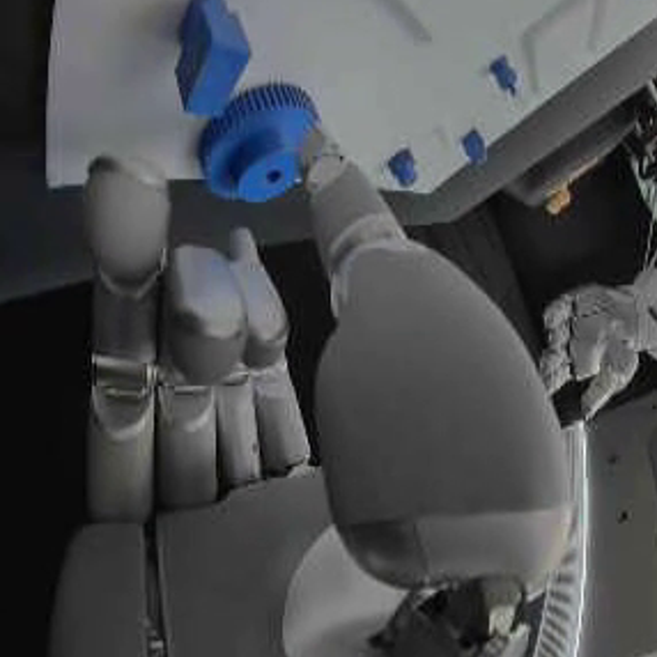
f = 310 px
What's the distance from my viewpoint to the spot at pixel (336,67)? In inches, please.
4.5 in
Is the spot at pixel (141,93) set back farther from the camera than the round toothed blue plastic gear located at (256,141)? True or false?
False
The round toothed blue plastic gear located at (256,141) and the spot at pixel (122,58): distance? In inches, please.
2.3 in
